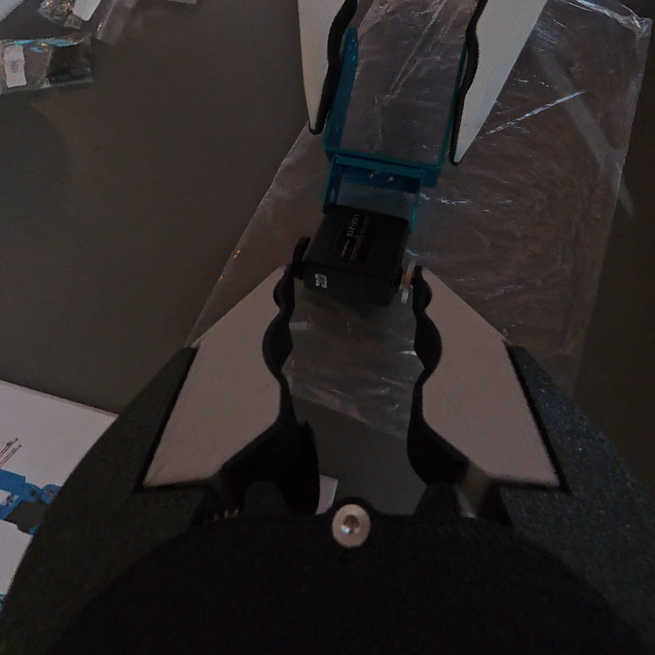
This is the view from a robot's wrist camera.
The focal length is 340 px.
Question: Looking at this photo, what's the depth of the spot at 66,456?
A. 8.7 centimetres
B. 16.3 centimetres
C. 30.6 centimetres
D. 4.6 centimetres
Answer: B

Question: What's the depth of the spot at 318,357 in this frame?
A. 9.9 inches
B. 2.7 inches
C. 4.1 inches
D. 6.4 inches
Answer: D

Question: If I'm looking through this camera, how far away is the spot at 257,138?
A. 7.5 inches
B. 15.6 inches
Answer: A

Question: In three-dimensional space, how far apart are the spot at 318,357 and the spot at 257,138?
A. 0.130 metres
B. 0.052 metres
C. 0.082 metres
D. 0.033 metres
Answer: A

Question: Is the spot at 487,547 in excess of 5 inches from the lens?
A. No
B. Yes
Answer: A

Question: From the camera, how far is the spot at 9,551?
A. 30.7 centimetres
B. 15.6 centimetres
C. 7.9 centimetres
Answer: B

